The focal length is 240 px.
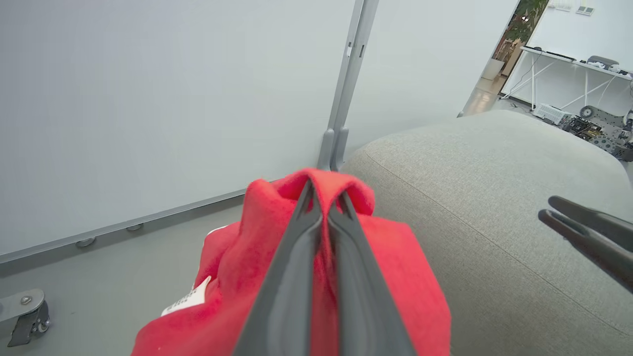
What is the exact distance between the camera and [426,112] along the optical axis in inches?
44.93

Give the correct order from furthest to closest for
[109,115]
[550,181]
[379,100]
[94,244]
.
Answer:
1. [379,100]
2. [94,244]
3. [550,181]
4. [109,115]

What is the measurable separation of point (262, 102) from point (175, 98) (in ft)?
0.64

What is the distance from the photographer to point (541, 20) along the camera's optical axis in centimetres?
302.9

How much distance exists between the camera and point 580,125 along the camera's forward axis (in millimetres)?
2328

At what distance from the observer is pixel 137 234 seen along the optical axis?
604mm

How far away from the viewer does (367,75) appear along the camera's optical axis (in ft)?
2.52

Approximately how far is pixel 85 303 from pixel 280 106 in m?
0.60

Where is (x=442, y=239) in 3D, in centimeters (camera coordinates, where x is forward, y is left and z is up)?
(39.0, -20.6, -11.3)

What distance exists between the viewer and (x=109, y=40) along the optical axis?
36.3 centimetres

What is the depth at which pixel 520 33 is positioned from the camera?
130.18 inches

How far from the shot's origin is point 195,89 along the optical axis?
48.7cm

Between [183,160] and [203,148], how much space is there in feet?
0.17

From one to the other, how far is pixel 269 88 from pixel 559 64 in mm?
4157

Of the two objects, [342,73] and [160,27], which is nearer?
[160,27]

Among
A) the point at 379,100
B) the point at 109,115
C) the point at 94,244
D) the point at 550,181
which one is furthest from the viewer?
the point at 379,100

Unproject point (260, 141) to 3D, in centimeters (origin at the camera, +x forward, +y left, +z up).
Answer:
(66.1, 15.2, 7.8)

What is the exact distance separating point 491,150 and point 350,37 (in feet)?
1.51

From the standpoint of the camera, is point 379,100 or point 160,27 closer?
point 160,27

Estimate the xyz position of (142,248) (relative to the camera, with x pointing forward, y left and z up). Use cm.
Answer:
(57.5, 42.6, -19.3)

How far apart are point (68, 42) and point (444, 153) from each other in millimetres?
684

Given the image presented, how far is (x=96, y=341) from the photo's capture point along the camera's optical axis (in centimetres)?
40.7

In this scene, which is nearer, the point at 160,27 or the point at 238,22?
the point at 160,27
